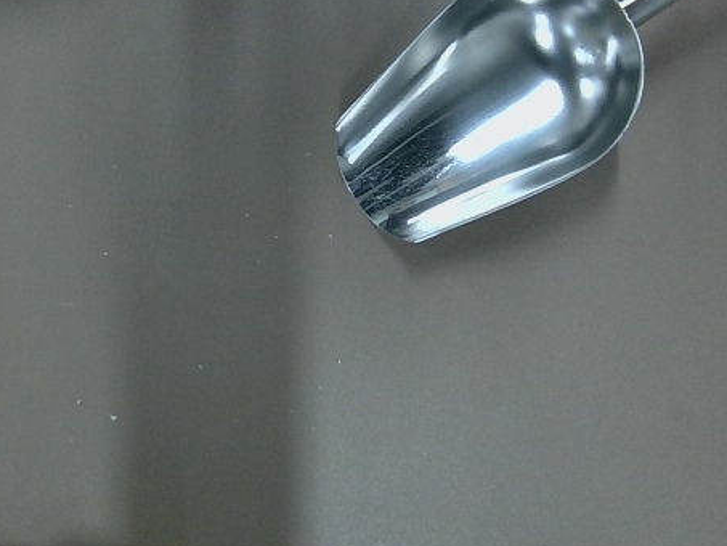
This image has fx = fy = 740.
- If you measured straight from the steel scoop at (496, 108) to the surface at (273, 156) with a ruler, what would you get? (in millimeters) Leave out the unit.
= 112
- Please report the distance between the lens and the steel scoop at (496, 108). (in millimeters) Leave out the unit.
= 336
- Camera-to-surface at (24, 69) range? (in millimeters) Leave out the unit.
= 373
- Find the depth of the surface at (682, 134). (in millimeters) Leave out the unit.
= 358
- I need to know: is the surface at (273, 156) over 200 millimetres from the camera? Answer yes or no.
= Yes
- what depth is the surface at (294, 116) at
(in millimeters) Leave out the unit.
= 367
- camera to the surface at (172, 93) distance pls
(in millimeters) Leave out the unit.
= 370
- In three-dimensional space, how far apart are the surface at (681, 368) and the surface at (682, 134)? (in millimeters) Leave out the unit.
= 114
